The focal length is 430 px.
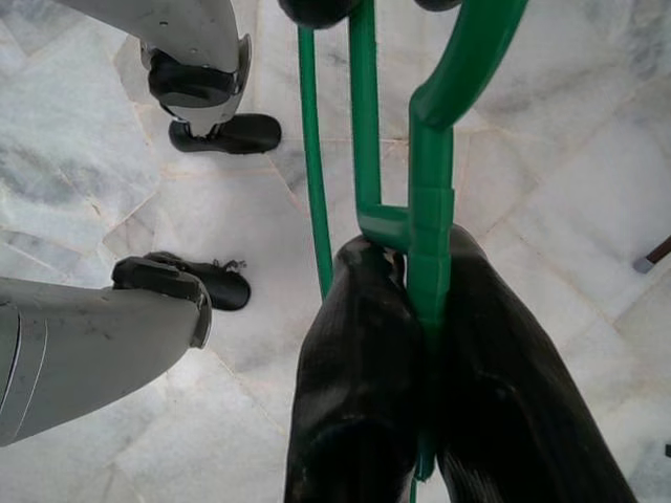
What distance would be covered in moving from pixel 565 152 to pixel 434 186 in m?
0.874

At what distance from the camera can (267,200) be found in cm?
73.2

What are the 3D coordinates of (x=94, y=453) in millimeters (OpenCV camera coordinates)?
(-400, 343, 700)

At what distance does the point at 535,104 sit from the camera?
0.806m

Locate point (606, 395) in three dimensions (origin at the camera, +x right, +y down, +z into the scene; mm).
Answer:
(509, 280, 795)

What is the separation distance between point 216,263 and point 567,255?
645 millimetres

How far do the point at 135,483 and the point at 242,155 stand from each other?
578 mm

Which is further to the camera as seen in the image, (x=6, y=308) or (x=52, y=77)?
(x=52, y=77)

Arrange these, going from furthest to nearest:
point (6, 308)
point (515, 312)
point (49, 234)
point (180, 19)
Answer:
point (49, 234), point (180, 19), point (6, 308), point (515, 312)

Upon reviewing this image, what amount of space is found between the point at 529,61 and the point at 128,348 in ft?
2.791

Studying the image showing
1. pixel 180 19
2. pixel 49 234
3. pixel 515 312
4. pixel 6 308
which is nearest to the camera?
pixel 515 312

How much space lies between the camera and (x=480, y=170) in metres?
0.784

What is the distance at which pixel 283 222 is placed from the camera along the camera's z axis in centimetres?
73.2

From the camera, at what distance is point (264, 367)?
2.381ft

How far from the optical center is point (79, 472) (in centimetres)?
69.7

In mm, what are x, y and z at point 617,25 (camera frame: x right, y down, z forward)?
(557, -439, 839)

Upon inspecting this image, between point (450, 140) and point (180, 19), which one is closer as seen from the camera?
point (450, 140)

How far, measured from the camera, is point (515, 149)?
2.608 feet

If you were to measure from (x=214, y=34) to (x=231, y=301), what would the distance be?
0.468 meters

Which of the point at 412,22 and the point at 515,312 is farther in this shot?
the point at 412,22

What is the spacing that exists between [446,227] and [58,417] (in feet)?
0.843

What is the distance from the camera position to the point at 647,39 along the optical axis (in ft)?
2.773

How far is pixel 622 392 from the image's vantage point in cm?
79.9
